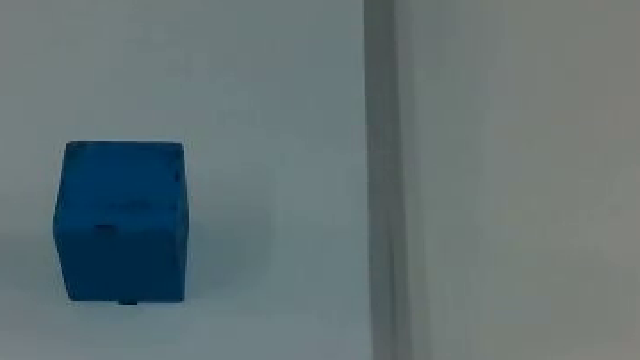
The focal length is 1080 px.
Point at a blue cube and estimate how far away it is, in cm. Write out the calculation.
Location: (123, 202)
Edge pixels: (121, 141), (121, 302)
Apparent size = 302 − 141 = 161 px
Physical size ≈ 6.8 cm
Depth = focal length × physical size / apparent size = 1080 × 6.8 / 161 = 45.6 cm
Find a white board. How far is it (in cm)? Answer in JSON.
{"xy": [0, 45], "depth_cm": 57.8}
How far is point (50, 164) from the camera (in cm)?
52.0
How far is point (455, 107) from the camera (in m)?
0.543
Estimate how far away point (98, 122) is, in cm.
53.8
